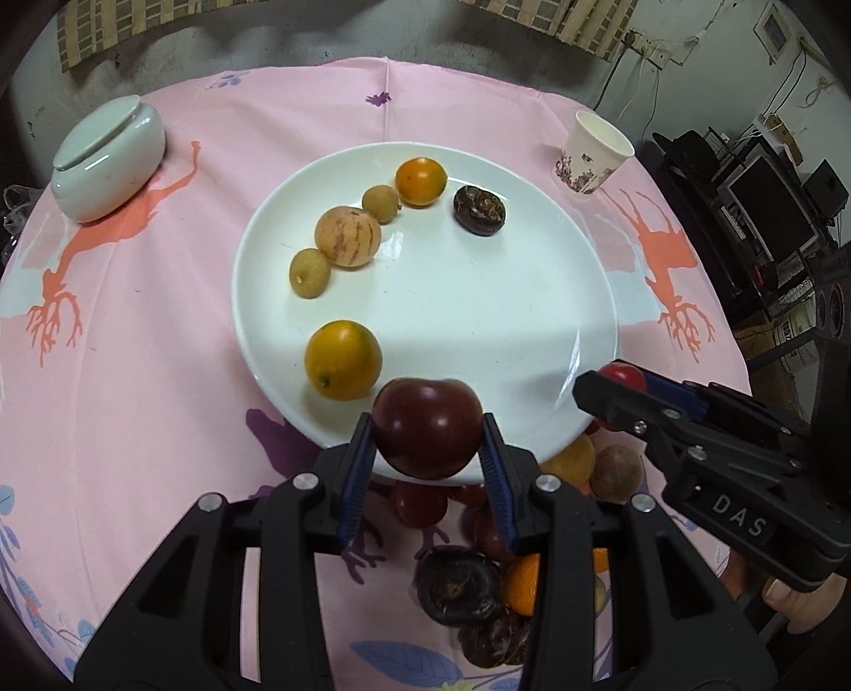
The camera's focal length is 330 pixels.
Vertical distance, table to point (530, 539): 4 inches
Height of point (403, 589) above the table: 0 inches
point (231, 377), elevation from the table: 0 inches
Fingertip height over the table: 2 inches
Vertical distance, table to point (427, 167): 1 inch
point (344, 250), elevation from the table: 1 inch
